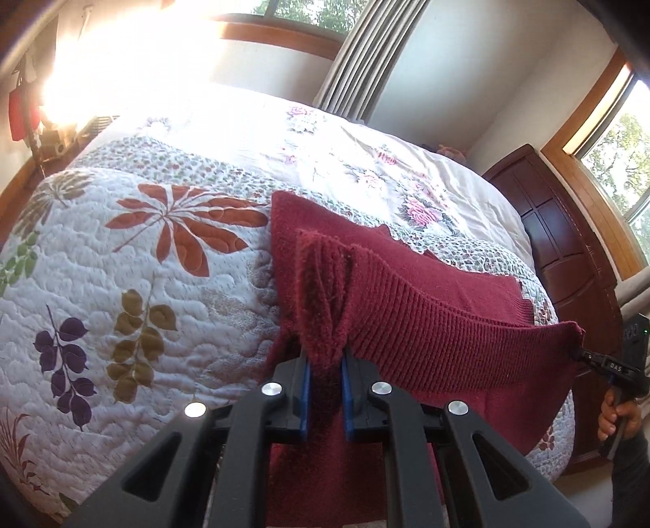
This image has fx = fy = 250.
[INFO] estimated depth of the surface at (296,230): 25 cm.
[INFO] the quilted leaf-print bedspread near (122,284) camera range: 16 cm.
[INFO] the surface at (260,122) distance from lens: 77 cm.
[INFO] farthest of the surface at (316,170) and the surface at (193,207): The surface at (316,170).
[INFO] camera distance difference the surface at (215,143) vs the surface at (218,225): 41 cm.
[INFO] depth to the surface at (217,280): 21 cm.
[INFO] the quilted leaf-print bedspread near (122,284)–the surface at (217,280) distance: 9 cm.
